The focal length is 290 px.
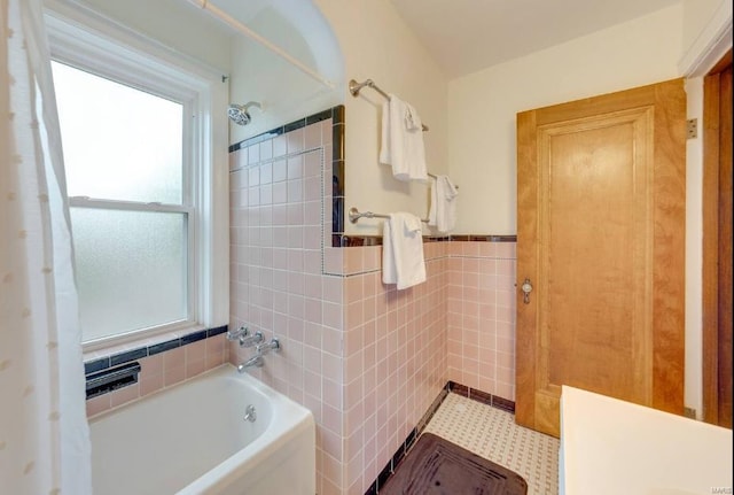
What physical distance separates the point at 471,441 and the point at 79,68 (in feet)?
8.99

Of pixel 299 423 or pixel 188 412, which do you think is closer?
pixel 299 423

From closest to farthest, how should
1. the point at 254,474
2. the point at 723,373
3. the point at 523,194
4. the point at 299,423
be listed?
the point at 723,373, the point at 254,474, the point at 299,423, the point at 523,194

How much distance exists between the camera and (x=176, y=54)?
1447 mm

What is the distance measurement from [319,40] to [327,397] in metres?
1.55

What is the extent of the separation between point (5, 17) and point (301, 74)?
951 mm

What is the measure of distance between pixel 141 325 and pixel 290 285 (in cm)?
84

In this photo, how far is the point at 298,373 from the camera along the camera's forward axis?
136cm

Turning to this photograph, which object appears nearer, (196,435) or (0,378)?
(0,378)

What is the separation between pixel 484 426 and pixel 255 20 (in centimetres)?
275

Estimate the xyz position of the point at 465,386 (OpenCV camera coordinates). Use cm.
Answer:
(73, 104, 213)

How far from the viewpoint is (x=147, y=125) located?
4.90 feet

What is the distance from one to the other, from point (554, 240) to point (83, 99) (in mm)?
2490

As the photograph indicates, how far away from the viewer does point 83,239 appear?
129cm

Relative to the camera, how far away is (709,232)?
0.83m

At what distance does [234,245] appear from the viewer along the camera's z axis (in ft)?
5.60

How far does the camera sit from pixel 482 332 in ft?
6.70

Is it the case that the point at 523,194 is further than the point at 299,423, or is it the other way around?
the point at 523,194

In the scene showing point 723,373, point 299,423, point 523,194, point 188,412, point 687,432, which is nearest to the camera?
point 723,373

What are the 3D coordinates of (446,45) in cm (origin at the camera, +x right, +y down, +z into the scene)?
(50, -126, 178)

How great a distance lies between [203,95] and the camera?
1.65m

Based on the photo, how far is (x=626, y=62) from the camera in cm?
158

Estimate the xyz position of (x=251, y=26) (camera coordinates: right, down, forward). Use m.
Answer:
(-0.64, -1.22, 1.58)
